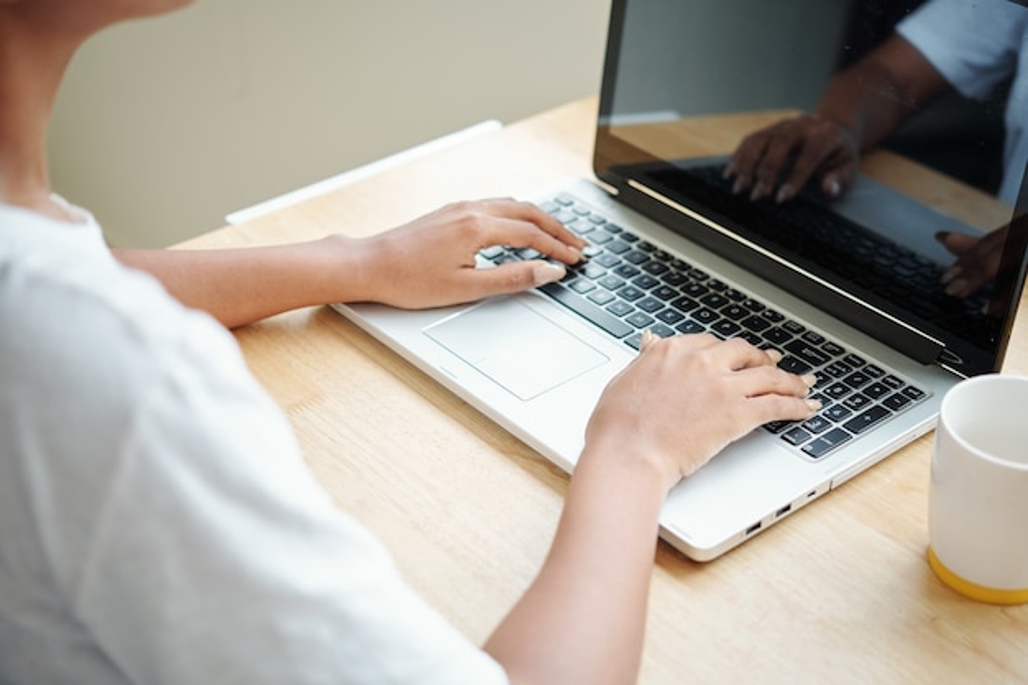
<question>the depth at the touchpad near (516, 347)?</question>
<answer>roughly 1.21 m</answer>
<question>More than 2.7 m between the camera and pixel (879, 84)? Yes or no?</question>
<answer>no</answer>
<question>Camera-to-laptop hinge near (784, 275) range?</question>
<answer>roughly 1.26 m</answer>
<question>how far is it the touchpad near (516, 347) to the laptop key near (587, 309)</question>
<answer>roughly 0.07 m</answer>
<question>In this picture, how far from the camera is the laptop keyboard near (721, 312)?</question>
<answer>roughly 1.25 m</answer>
